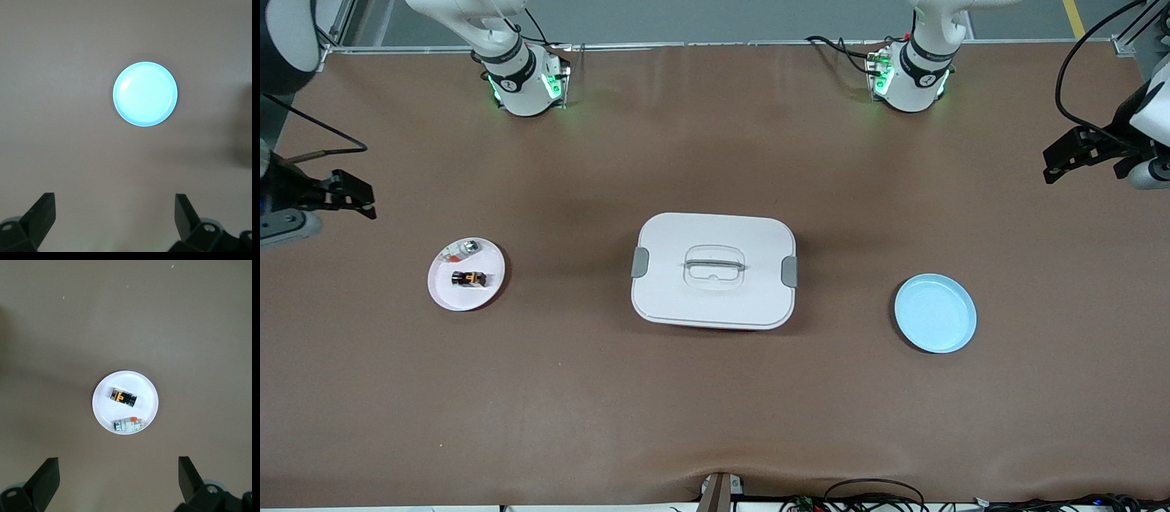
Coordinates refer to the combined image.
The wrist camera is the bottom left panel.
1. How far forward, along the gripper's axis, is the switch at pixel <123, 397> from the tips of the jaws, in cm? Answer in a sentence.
Along where the gripper points, the separation between its tips and the switch at pixel <123, 397> is 38 cm.
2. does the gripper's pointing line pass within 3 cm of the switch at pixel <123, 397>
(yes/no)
Yes.
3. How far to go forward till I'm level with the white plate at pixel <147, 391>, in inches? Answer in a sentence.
The forward offset of the white plate at pixel <147, 391> from the gripper's fingertips along the approach axis is 17 in.
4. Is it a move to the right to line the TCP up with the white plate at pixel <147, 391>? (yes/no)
Yes.
